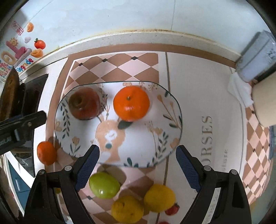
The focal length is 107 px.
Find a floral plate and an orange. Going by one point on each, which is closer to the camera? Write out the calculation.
Floral plate: at (169, 120), depth ≈ 19.1 cm
Orange: at (131, 103), depth ≈ 16.2 cm
Depths: 16.2 < 19.1
Closer: orange
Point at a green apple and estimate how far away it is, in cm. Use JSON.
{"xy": [104, 185], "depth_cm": 14.7}
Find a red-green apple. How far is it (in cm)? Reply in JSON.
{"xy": [84, 103], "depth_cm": 16.2}
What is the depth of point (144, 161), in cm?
17.2
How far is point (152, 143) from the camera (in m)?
0.190
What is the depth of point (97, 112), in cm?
18.9
